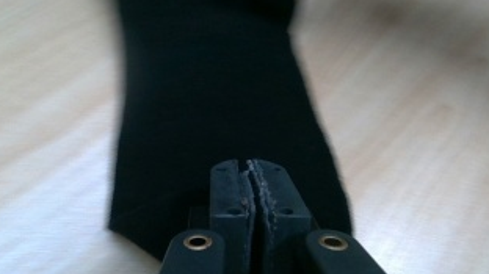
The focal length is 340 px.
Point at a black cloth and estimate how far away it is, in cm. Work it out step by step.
Location: (217, 102)
Edges: (123, 119), (315, 119)
Span in pixels = 315 − 123 = 192 px
Real span ≈ 8.4 cm
Distance = focal length × real span / span in pixels = 340 × 8.4 / 192 = 14.9 cm
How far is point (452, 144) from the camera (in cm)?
15.8
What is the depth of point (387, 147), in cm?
15.4
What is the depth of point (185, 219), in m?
0.107
